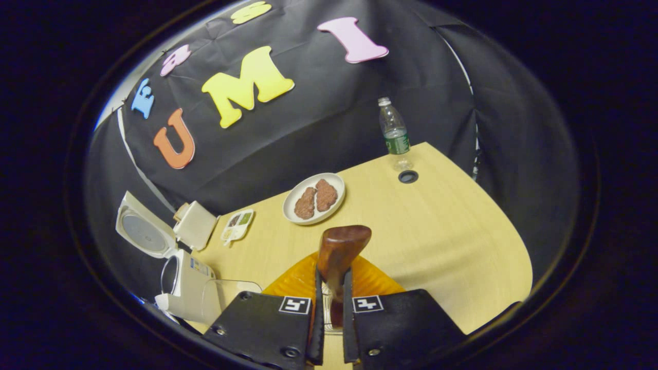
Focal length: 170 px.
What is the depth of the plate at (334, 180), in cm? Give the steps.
True size ≈ 19.8 cm
Opposite edges: (283, 215), (343, 184)
Size in the image = sqrt((343 - 283)^2 + (215 - 184)^2) = 68 px
Distance = focal length * true size / size in the image = 170 * 19.8 / 68 = 49.5 cm
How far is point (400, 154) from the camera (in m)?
0.375
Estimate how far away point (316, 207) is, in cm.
44.9
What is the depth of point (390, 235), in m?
0.284
